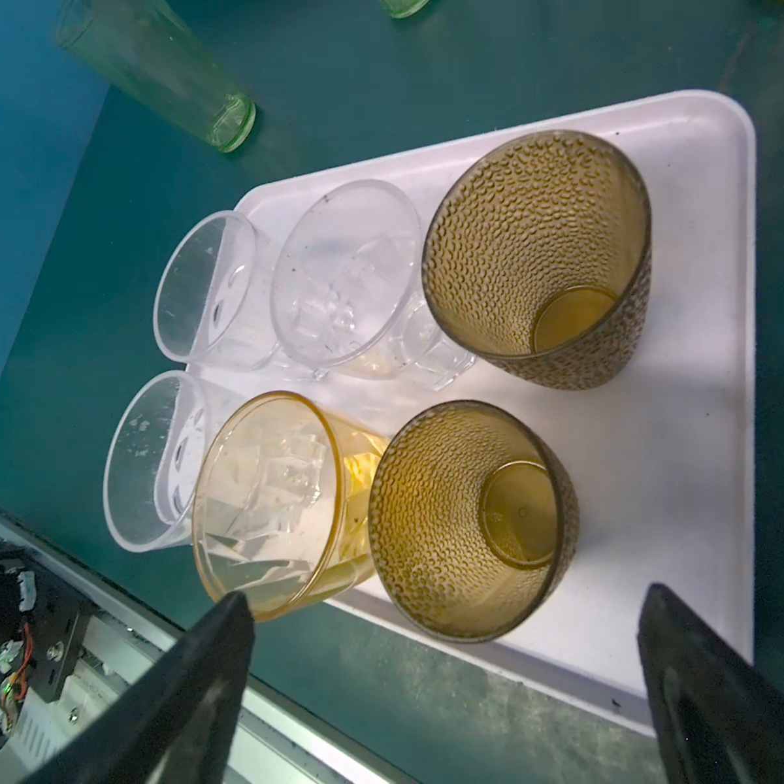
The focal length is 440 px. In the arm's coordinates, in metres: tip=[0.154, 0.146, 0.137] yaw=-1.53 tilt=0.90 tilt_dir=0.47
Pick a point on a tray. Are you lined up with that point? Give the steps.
Tray: pixel (652, 439)
Spot straight below the gripper: (563, 577)
Offset right in the picture ≈ 0.045 m
Offset up in the picture ≈ 0.056 m
Picture right, in the arm's axes = (cos(yaw), sin(yaw)) = (cos(-1.53), sin(-1.53)) = (0.041, -0.999)
Picture up, in the arm's axes = (-sin(yaw), cos(yaw)) = (0.999, 0.041)
Move = offset right × picture right + offset up × picture up = 0.045 × (0.041, -0.999) + 0.056 × (0.999, 0.041) = (0.058, -0.043) m
Target = tip + move = (0.154, 0.146) + (0.058, -0.043) = (0.212, 0.103) m
Length of the move = √(0.058² + (-0.043)²) = 0.072 m
Lined up (within 0.02 m)? 0.072 ≥ 0.02, so no
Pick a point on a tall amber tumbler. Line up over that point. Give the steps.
Tall amber tumbler: pixel (539, 235)
Spot straight below the gripper: (563, 577)
Offset right in the picture ≈ 0.014 m (measured parallel to the ground, though from here the point appears left of the landing spot)
Offset up in the picture ≈ 0.136 m
Picture right, in the arm's axes = (cos(yaw), sin(yaw)) = (cos(-1.53), sin(-1.53)) = (0.041, -0.999)
Picture up, in the arm's axes = (-sin(yaw), cos(yaw)) = (0.999, 0.041)
Move = offset right × picture right + offset up × picture up = 0.014 × (0.041, -0.999) + 0.136 × (0.999, 0.041) = (0.136, -0.008) m
Target = tip + move = (0.154, 0.146) + (0.136, -0.008) = (0.290, 0.138) m
Length of the move = √(0.136² + (-0.008)²) = 0.136 m
Lined up before moving (within 0.02 m)? 0.136 ≥ 0.02, so no
